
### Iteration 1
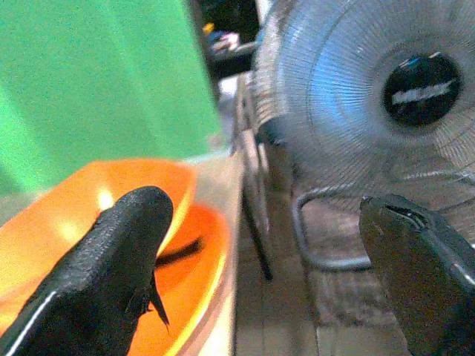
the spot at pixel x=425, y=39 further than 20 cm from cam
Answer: Yes

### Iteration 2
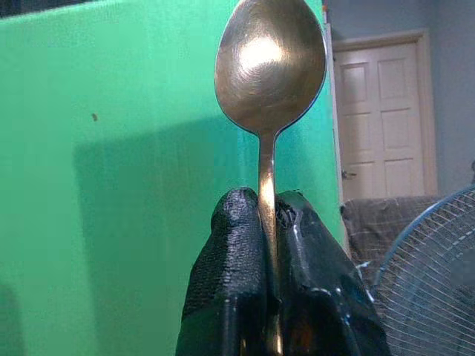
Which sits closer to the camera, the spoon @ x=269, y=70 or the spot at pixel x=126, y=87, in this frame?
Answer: spoon @ x=269, y=70
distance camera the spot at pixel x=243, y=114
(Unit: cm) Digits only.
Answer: 11.9
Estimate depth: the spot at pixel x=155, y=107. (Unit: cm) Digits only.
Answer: 26.8
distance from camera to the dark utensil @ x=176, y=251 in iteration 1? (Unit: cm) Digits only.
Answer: 26.7
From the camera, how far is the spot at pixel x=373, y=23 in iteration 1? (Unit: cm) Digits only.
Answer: 35.3
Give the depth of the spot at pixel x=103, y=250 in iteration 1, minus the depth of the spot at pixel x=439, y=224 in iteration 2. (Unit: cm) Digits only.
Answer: -31.3
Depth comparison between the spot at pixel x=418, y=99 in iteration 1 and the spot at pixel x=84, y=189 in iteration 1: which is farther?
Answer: spot at pixel x=418, y=99 in iteration 1
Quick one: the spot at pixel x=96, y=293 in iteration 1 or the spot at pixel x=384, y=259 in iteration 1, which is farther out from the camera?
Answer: spot at pixel x=384, y=259 in iteration 1
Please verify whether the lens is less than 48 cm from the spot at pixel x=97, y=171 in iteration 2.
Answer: Yes
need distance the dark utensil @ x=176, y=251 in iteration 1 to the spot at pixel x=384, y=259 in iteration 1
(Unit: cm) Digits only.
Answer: 21.0
